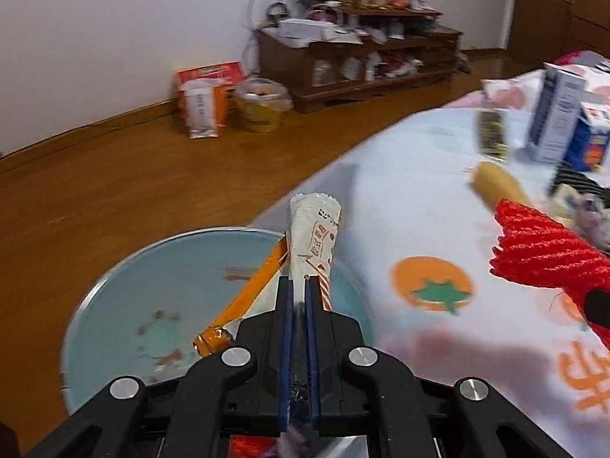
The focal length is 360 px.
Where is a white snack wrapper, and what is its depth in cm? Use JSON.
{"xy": [314, 214], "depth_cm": 14.9}
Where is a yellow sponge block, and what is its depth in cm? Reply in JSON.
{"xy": [491, 183], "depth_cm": 31.7}
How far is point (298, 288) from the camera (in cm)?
12.1
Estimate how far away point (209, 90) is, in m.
1.57
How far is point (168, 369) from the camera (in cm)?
33.3
